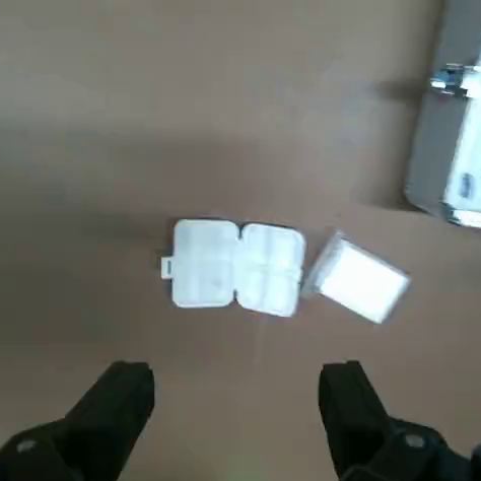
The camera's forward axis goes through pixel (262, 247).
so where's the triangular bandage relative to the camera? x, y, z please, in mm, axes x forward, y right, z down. (493, 128, 42)
